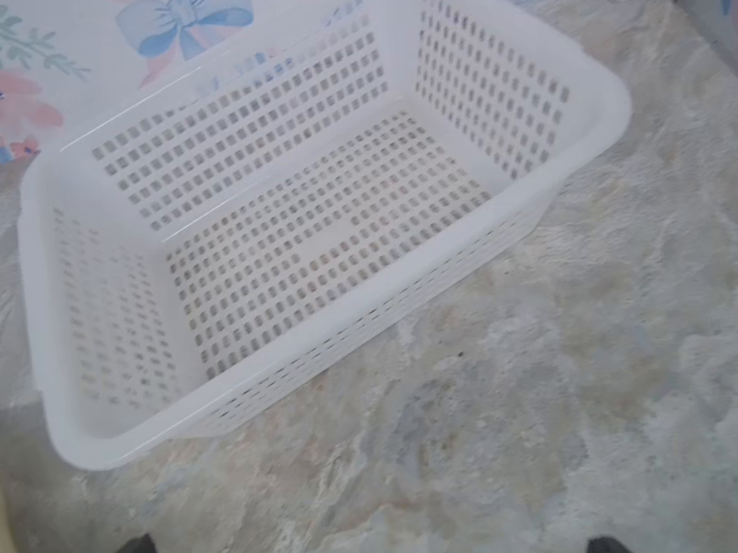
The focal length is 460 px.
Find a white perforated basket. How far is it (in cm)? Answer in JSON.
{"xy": [32, 291], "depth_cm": 27.6}
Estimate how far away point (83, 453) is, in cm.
21.7
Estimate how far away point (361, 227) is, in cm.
37.8
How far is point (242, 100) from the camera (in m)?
0.387
